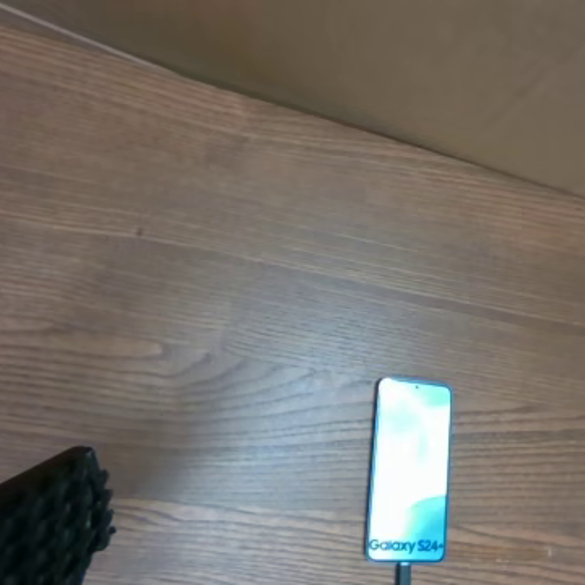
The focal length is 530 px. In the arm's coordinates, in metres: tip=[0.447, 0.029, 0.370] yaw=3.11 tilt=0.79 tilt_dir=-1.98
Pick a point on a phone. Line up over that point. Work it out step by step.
Phone: at (407, 528)
Spot straight below the gripper: (205, 442)
Error right in the image ≈ 0.177 m
Error up in the image ≈ -0.073 m
Image right, in the arm's axes = (cos(yaw), sin(yaw)) = (cos(3.11), sin(3.11)) = (-1.000, 0.032)
Image up, in the arm's axes = (-sin(yaw), cos(yaw)) = (-0.032, -1.000)
Move = error right * image right + error up * image up = 0.177 * (-1.000, 0.032) + (-0.073) * (-0.032, -1.000) = (-0.175, 0.079) m
New position = tip + move = (0.447, 0.029) + (-0.175, 0.079) = (0.272, 0.108) m
Length of the move = sqrt((-0.175)^2 + 0.079^2) = 0.192 m
Lined up before the move (within 0.02 m)? 0.192 >= 0.02, so no
